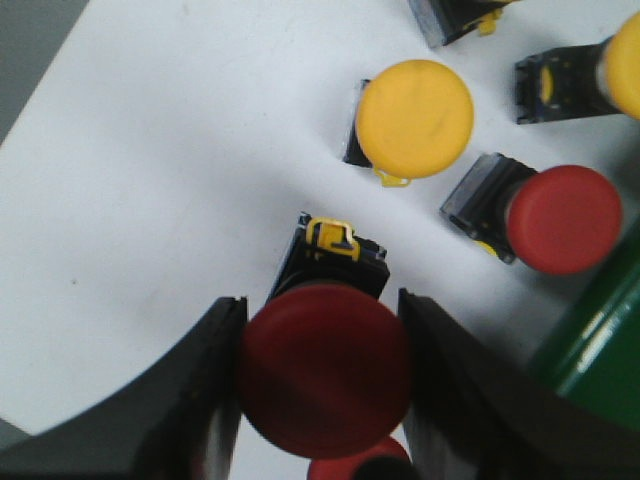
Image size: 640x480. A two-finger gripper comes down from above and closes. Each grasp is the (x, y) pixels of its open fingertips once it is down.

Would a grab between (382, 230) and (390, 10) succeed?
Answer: Yes

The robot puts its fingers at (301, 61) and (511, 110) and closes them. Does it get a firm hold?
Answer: Yes

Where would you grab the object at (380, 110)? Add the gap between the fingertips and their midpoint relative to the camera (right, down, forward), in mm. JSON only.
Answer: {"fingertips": [[384, 43], [410, 201]], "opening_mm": 60, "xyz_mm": [29, -35, 186]}

